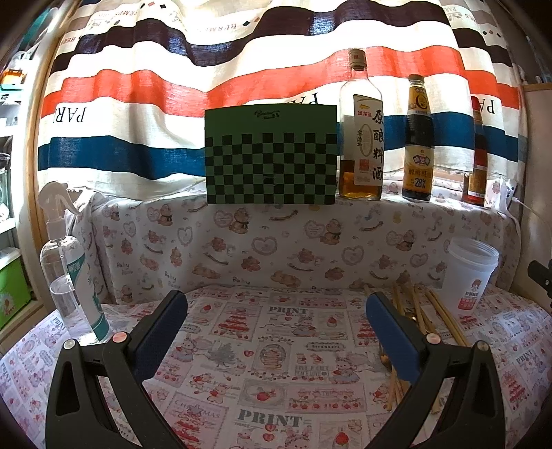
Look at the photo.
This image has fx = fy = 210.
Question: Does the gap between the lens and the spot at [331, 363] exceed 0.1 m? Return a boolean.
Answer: true

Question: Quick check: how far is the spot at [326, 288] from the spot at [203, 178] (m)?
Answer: approximately 0.285 m

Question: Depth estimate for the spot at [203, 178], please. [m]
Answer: approximately 0.357 m

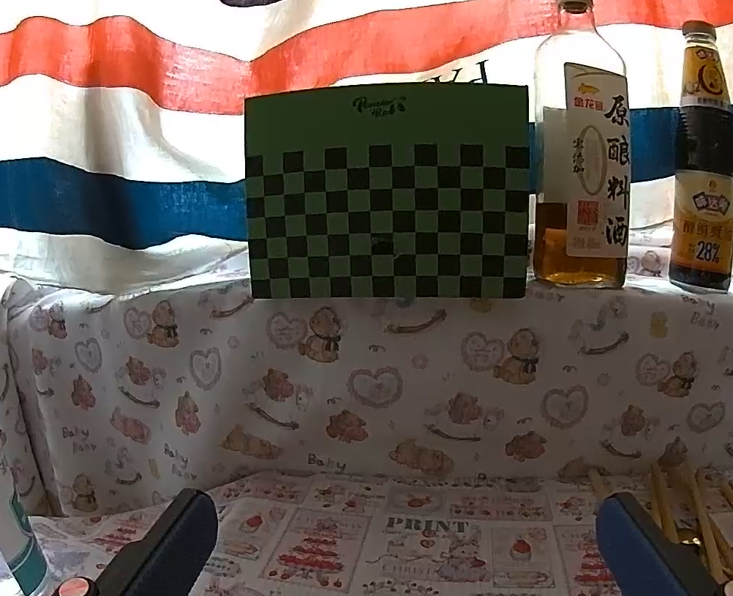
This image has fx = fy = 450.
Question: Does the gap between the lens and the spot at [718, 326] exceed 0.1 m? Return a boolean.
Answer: true

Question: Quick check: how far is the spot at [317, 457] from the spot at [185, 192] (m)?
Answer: approximately 0.232 m

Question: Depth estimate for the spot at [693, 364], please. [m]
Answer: approximately 0.267 m

